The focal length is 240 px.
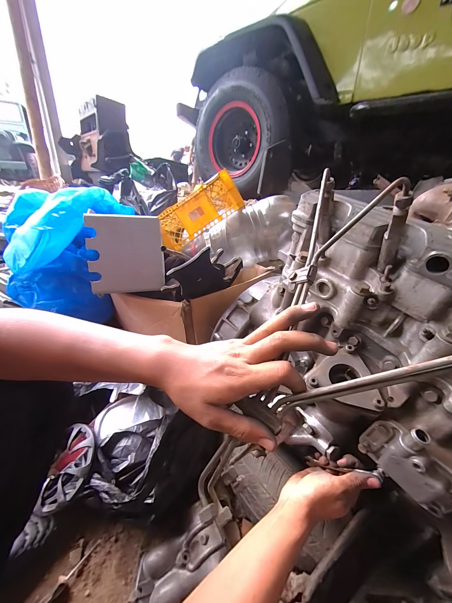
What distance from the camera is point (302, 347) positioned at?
223 millimetres

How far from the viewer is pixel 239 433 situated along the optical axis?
218 millimetres

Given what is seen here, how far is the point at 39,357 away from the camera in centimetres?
26.7

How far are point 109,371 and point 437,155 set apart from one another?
6.781 ft

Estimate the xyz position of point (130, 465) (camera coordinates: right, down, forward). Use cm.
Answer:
(-20.6, 35.4, 51.3)

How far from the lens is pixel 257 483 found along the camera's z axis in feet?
1.63

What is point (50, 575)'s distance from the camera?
1.468ft

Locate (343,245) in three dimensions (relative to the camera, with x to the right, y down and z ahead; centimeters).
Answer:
(18.8, -8.9, 38.0)

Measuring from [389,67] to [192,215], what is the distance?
129.5 cm

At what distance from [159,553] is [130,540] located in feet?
0.27

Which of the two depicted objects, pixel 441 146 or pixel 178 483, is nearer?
pixel 178 483

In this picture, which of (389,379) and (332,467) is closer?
(389,379)

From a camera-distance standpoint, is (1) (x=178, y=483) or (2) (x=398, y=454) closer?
(2) (x=398, y=454)

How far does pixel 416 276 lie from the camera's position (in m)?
0.31

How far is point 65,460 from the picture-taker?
1.768 feet

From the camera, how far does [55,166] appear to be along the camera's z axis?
1.84 m

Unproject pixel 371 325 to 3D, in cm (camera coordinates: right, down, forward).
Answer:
(23.0, 3.8, 37.7)

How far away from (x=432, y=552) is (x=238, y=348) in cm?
44.2

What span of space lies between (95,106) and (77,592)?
221.0 centimetres

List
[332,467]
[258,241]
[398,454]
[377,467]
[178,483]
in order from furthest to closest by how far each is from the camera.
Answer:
[258,241], [178,483], [332,467], [377,467], [398,454]

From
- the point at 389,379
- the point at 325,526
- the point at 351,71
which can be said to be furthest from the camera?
the point at 351,71

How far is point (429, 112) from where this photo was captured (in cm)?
120.9

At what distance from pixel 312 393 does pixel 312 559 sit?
17.97 inches
